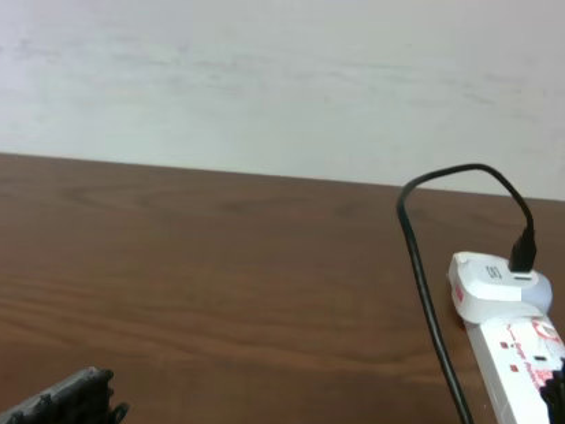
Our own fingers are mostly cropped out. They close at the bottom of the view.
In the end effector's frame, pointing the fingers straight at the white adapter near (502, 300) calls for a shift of 13.5 cm to the right and 10.4 cm down.
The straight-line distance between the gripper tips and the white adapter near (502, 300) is 27.2 cm.
